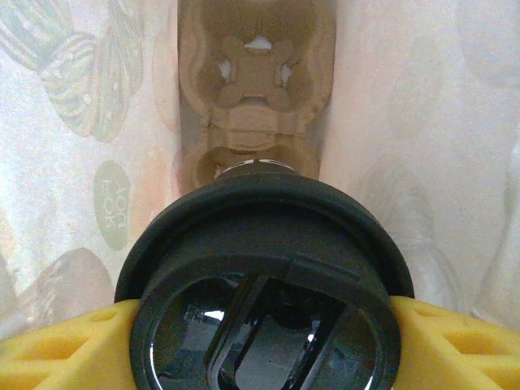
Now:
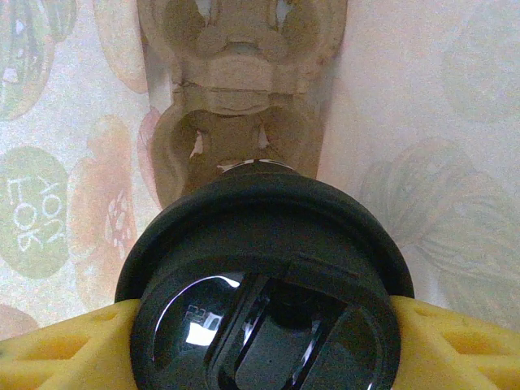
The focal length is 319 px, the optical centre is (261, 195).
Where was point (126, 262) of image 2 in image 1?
moved
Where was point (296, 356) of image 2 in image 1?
moved
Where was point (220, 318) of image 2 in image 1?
moved
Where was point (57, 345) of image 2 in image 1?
on the gripper
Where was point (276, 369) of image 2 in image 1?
moved
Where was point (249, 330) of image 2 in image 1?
moved
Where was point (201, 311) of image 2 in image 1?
moved
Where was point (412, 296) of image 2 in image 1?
on the gripper
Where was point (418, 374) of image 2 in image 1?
on the gripper
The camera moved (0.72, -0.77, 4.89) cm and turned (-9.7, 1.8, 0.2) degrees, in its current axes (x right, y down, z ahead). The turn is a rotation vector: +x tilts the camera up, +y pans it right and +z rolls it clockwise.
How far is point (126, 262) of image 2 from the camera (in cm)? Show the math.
Match in image 1: it moved, so can't triangulate
Depth by eye ≈ 8.4 cm
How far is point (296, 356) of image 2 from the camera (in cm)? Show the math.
Match in image 1: it moved, so can't triangulate
Depth by eye ≈ 7.7 cm
